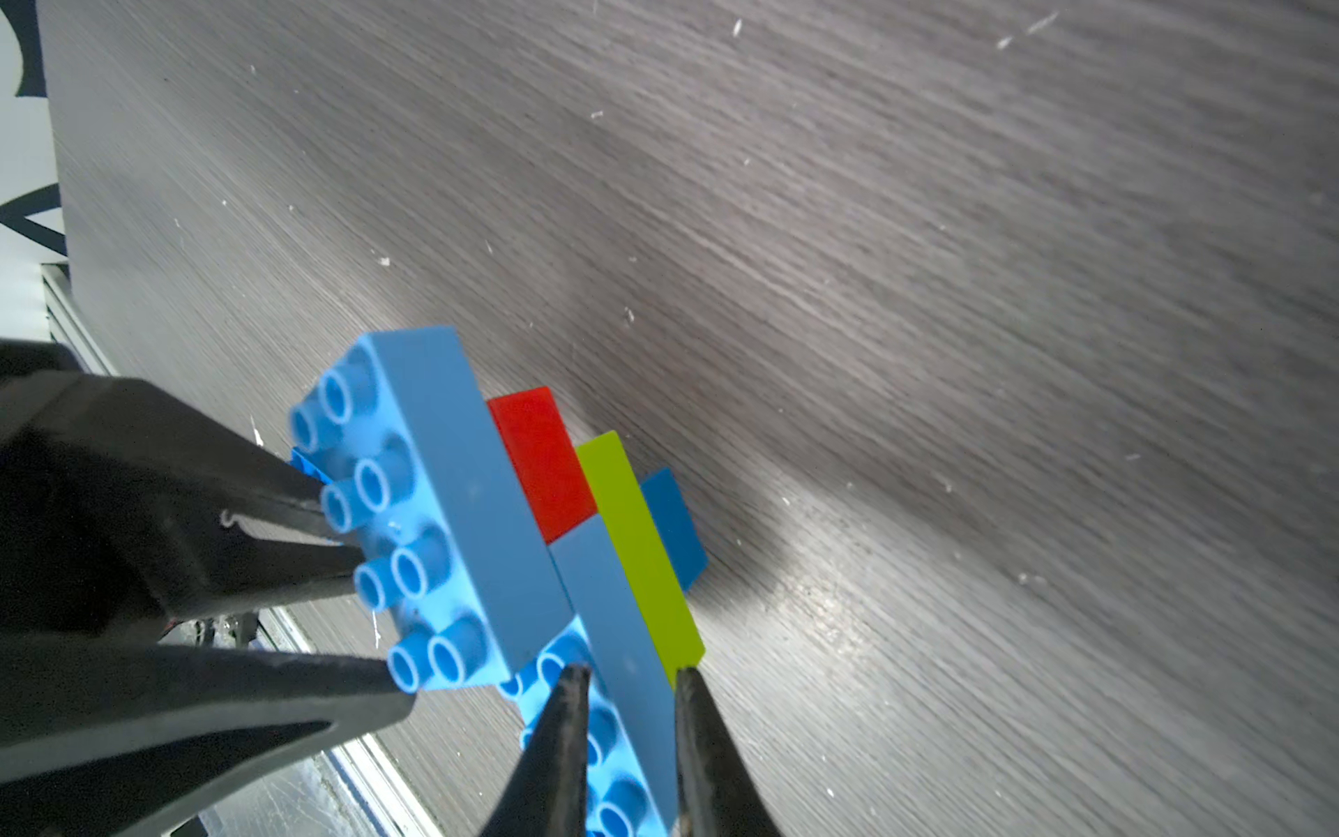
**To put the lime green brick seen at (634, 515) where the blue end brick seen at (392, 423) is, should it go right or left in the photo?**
Left

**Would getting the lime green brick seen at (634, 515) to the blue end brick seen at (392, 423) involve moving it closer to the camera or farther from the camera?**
Closer

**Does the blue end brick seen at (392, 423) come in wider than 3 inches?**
No

